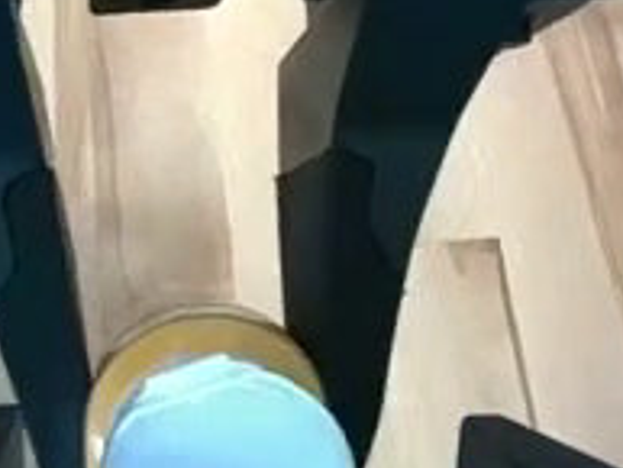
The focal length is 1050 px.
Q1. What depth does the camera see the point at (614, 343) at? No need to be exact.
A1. 34 cm

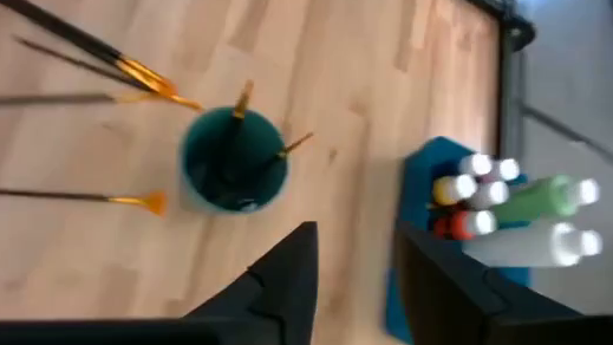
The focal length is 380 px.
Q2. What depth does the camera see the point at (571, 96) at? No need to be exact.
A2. 222 cm

